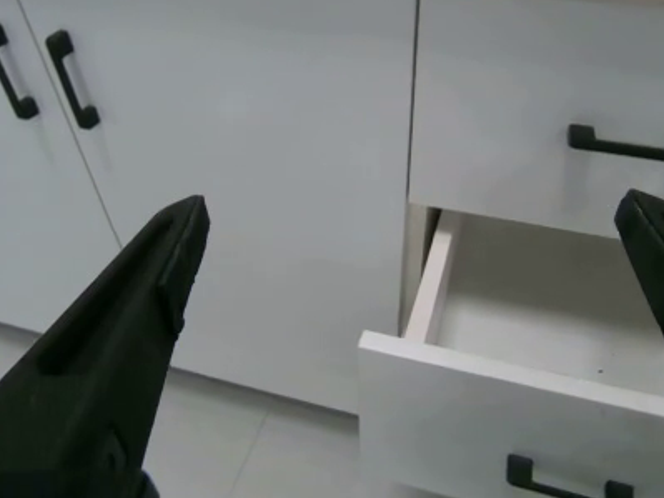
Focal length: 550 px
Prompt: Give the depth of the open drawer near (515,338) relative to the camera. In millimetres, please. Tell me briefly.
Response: I'd estimate 635 mm.

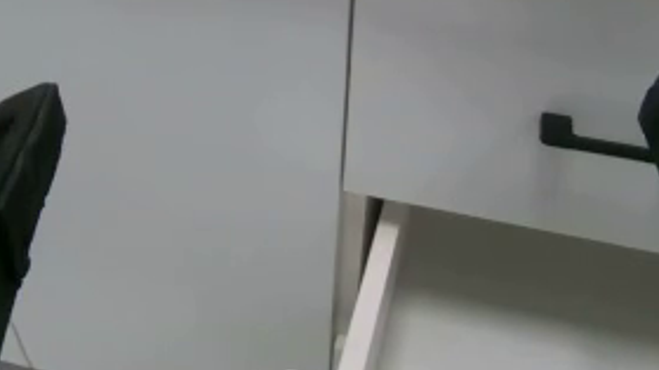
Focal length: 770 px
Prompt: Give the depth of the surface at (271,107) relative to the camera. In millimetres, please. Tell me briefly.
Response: I'd estimate 578 mm.

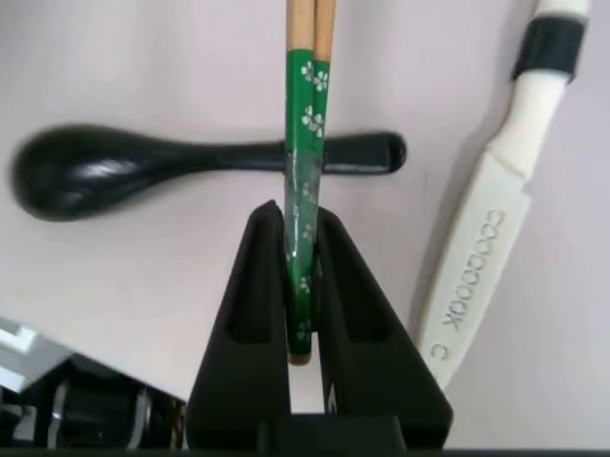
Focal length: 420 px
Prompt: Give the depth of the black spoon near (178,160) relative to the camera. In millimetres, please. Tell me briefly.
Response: I'd estimate 156 mm.

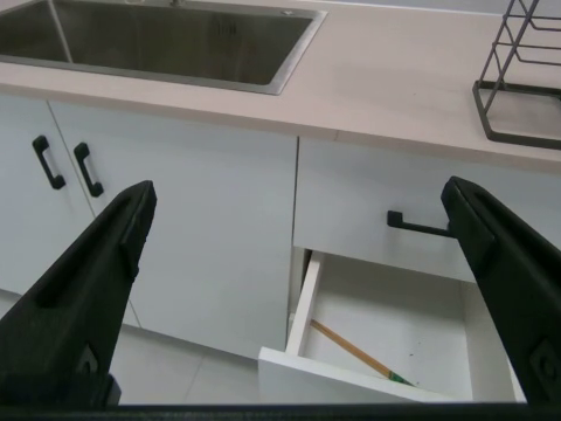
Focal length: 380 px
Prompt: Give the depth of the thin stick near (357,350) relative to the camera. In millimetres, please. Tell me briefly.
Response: I'd estimate 698 mm.

